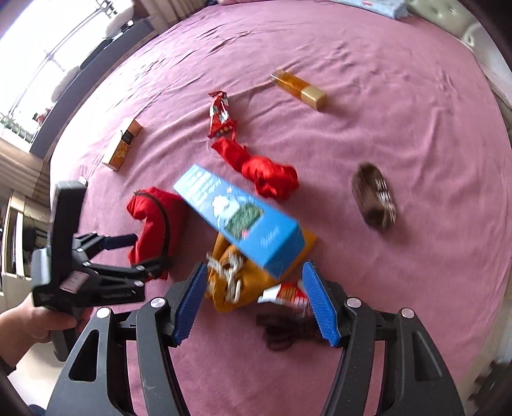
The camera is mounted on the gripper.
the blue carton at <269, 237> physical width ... 45 mm.
